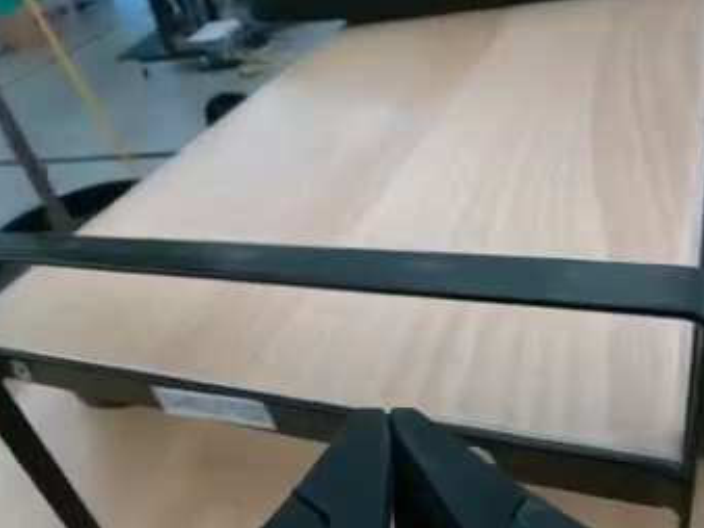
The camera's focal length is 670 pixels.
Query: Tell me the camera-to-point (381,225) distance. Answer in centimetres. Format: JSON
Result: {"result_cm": 19.4}
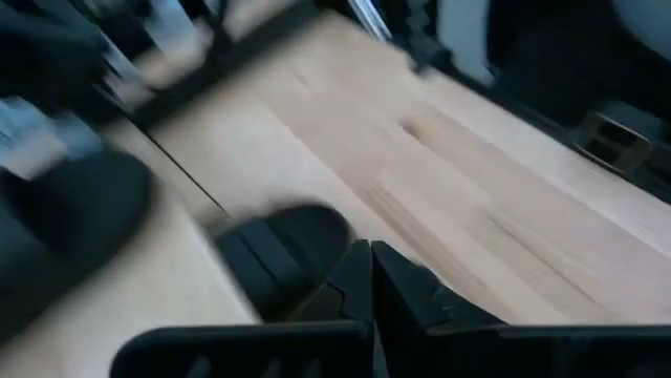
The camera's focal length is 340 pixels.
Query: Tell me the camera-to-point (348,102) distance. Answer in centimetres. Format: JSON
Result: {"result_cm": 40.2}
